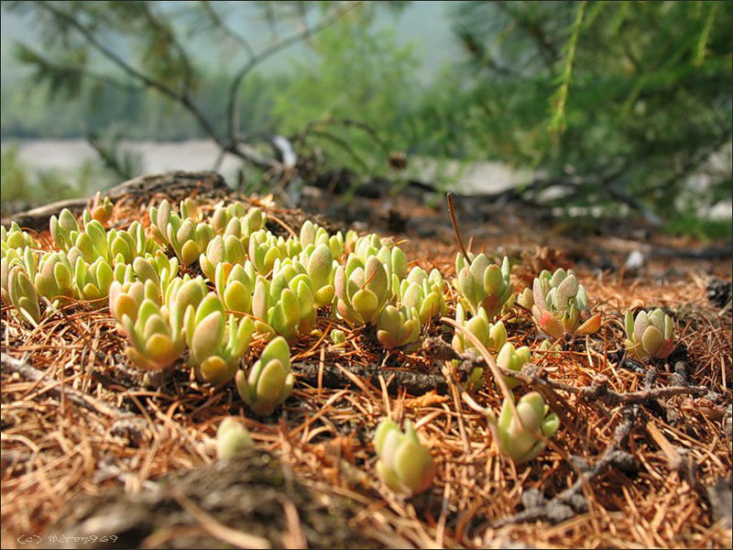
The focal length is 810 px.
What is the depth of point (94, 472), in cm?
22.8
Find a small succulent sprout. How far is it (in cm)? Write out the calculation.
Position in the image: (215, 339)
Endpoints: (209, 293), (223, 382)
Size in pixels = sqrt((223 - 209)^2 + (382 - 293)^2) = 90 px
Real size: about 2.9 cm
Depth = focal length * real size / size in pixels = 810 * 2.9 / 90 = 26.1 cm
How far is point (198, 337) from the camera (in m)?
0.253
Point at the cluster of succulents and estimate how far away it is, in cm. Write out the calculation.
Position in the image: (402, 459)
Endpoints: (382, 421), (421, 491)
Size in pixels = sqrt((421 - 382)^2 + (491 - 421)^2) = 80 px
Real size: about 2.3 cm
Depth = focal length * real size / size in pixels = 810 * 2.3 / 80 = 23.3 cm
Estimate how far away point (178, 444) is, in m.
0.240
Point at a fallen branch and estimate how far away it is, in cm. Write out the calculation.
Position in the image: (371, 377)
Endpoints: (294, 371), (446, 384)
Size in pixels = sqrt((446 - 294)^2 + (384 - 371)^2) = 153 px
Real size: about 5.3 cm
Depth = focal length * real size / size in pixels = 810 * 5.3 / 153 = 28.1 cm
